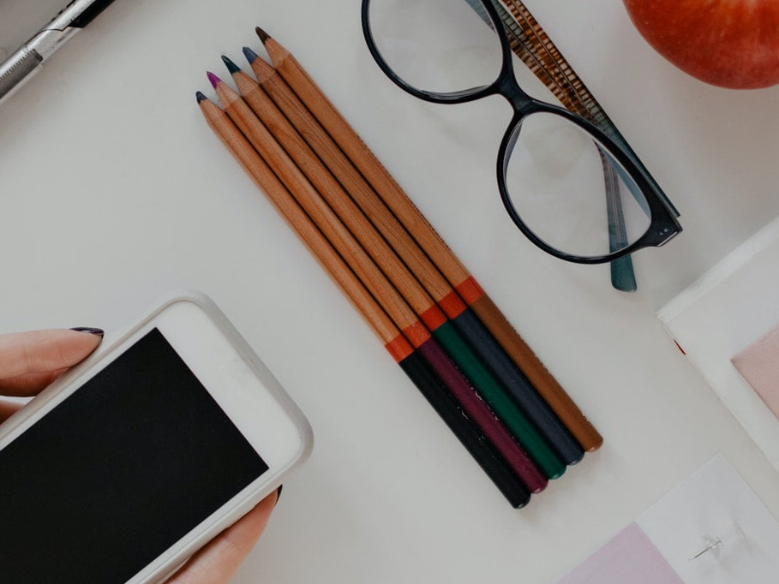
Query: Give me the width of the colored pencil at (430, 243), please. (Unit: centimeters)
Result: 0.6
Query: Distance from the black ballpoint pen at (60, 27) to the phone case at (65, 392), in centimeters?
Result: 11.8
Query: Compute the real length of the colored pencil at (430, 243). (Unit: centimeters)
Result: 17.7
